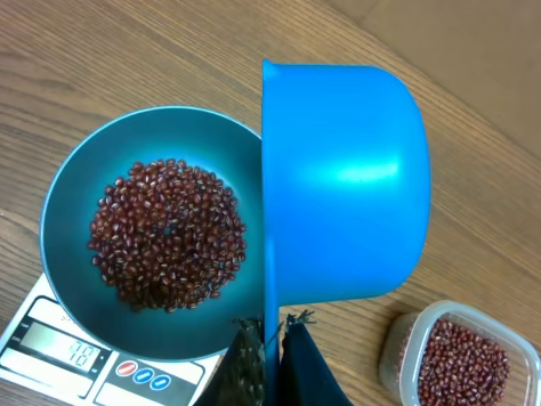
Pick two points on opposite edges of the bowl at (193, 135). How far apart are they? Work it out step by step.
Real span ≈ 15.8 cm
Edge pixels: (151, 108), (151, 358)
Span in the image = 358 − 108 = 250 px
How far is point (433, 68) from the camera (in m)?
0.47
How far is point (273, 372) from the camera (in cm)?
7.2
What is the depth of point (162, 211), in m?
0.29
